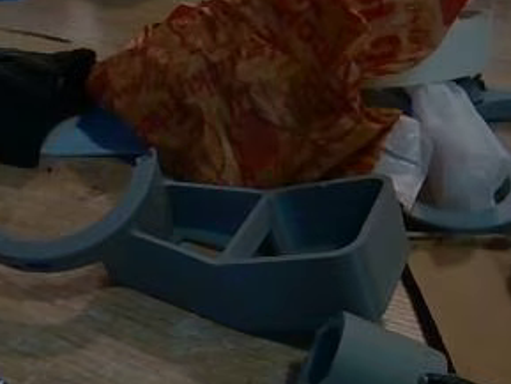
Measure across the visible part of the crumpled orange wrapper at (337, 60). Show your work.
Actual span ≈ 12.5 cm
Edge pixels: (149, 144), (468, 2)
Span in the image = √((468 - 149)² + (144 - 2)²) = 349 px
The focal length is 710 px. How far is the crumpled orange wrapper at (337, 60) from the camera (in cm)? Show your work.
Depth = focal length × actual span / span in the image = 710 × 12.5 / 349 = 25.4 cm
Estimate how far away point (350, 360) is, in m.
0.172
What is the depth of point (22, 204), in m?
0.281
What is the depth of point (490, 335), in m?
0.204
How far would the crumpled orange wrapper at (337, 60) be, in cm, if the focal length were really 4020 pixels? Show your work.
Depth = focal length × actual span / span in the image = 4020 × 12.5 / 349 = 144.0 cm
